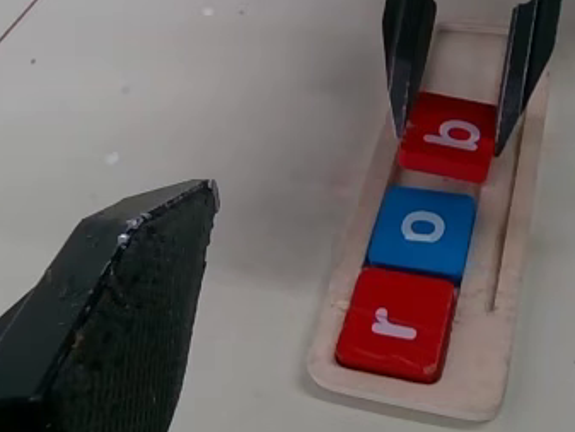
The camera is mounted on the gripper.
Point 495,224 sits 218 millimetres from the camera.
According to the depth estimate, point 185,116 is 275 millimetres from the camera.
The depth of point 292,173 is 249 millimetres.
